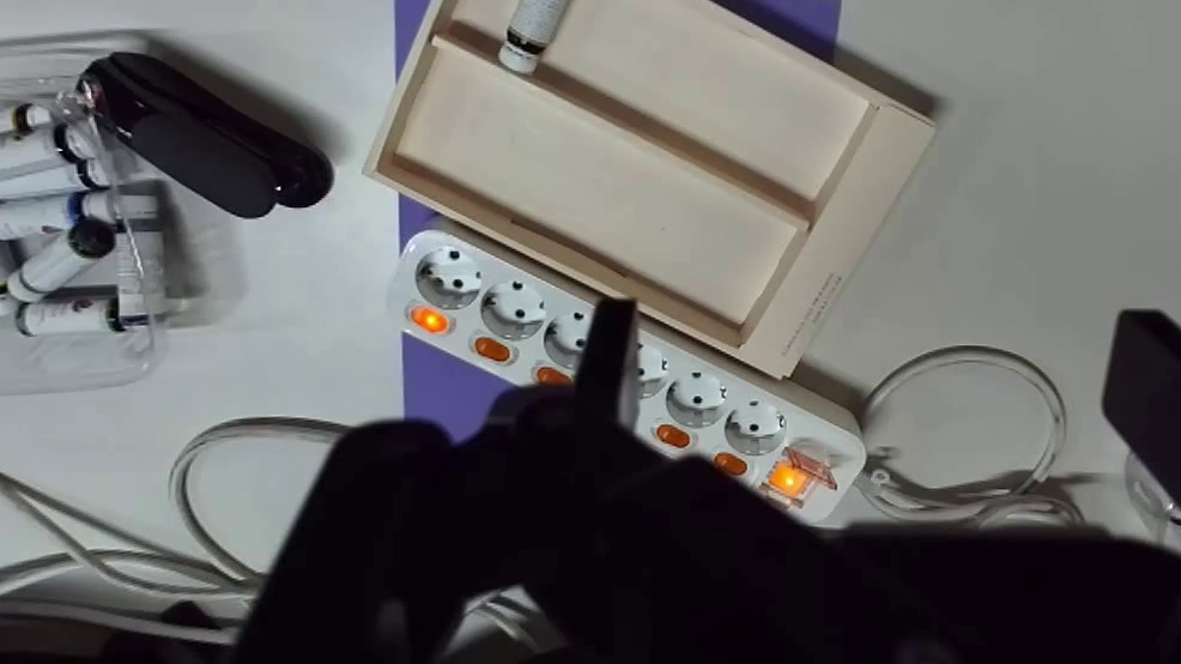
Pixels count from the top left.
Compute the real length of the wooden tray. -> 285 millimetres.
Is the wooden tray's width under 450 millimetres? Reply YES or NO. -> YES.
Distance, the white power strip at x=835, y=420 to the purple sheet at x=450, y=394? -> 256 millimetres.
